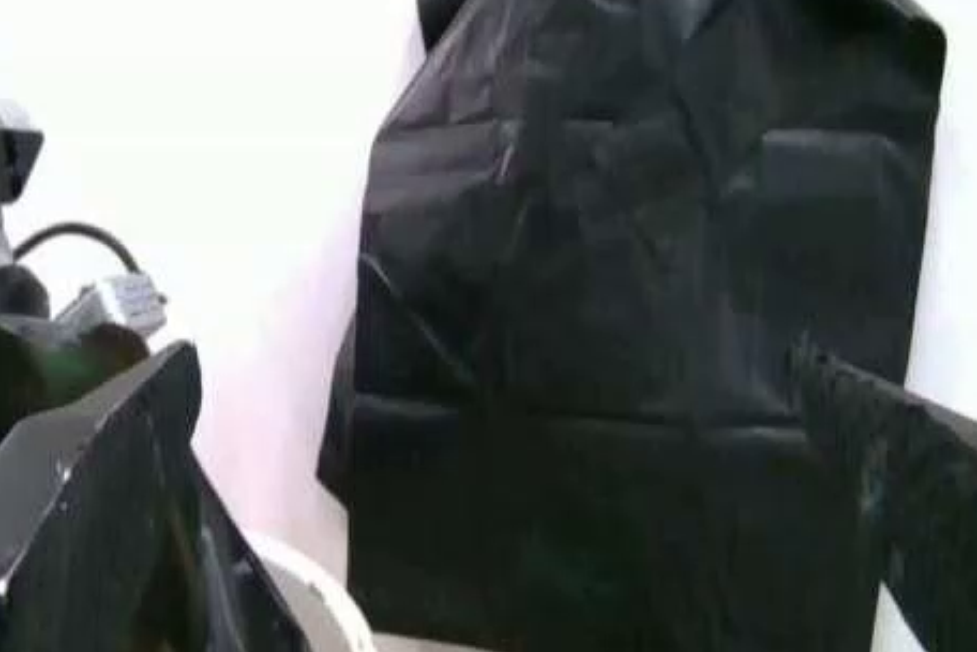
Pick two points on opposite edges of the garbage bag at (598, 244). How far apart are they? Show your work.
Physical size ≈ 29.7 cm
Edge pixels: (362, 213), (916, 286)
Apparent size = √((916 - 362)² + (286 - 213)²) = 559 px
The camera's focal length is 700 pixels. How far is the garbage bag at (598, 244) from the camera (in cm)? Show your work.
Distance from the camera = focal length · physical size / apparent size = 700 · 29.7 / 559 = 37.2 cm
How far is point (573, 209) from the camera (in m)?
0.38
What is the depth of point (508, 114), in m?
0.39
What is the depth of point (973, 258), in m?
0.34
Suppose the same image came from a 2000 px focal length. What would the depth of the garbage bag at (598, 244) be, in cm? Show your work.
Distance from the camera = focal length · physical size / apparent size = 2000 · 29.7 / 559 = 106.3 cm
